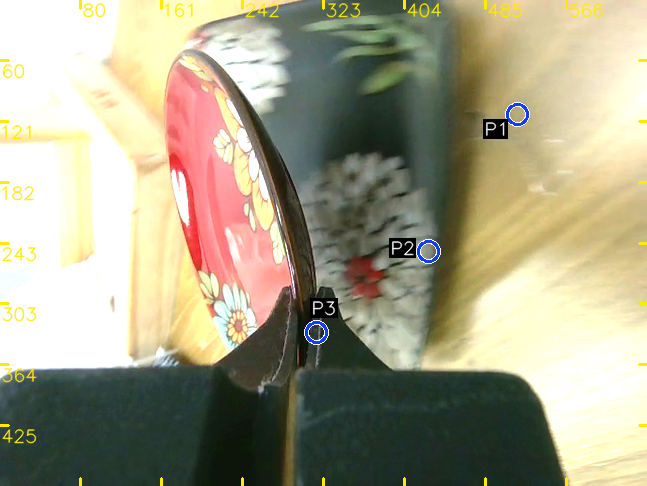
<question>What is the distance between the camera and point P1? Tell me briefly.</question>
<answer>The distance between the lens and point P1 is 16.1cm.</answer>
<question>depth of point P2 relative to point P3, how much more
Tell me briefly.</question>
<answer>Depth-wise, point P2 exceeds point P3 by 8.5cm.</answer>
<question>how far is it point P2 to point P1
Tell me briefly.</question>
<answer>distance from point P2 to point P1 is roughly 6.8cm</answer>
